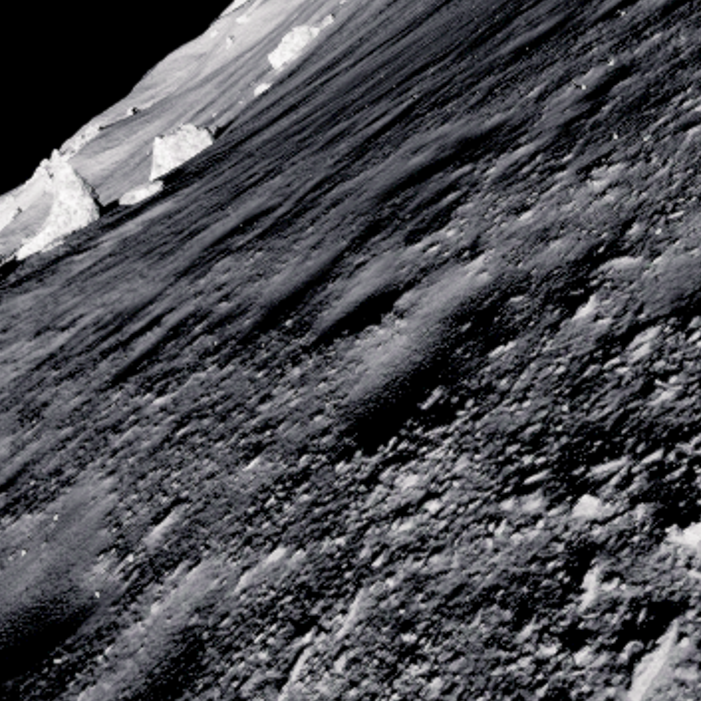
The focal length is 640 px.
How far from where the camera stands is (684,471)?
1.66 m

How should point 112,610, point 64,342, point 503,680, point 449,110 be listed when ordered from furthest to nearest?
point 64,342 → point 449,110 → point 112,610 → point 503,680

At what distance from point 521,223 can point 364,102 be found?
28.4 feet

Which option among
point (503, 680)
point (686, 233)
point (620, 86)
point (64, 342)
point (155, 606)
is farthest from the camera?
point (64, 342)

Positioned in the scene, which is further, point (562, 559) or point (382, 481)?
point (382, 481)

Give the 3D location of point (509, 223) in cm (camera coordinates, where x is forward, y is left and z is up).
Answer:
(334, -87, 70)

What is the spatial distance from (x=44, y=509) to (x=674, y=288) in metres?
4.35

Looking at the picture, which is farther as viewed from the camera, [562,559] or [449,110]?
[449,110]

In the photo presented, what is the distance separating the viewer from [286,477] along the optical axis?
116 inches

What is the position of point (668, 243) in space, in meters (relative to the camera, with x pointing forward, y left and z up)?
(2.34, -1.23, 0.42)

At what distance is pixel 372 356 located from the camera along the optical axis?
3.25 m

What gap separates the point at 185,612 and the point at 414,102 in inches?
271

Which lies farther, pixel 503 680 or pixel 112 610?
pixel 112 610

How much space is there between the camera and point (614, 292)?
7.69ft

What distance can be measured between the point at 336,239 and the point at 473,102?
6.97 ft

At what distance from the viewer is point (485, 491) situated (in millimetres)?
2091

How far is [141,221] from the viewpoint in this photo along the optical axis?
1703cm

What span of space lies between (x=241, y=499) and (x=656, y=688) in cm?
204

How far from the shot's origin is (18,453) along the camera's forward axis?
255 inches

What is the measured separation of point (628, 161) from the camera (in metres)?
2.98

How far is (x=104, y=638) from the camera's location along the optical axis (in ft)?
9.83

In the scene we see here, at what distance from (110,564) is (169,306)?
4.15m

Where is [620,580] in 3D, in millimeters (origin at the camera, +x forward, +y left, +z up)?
(1587, -661, -547)
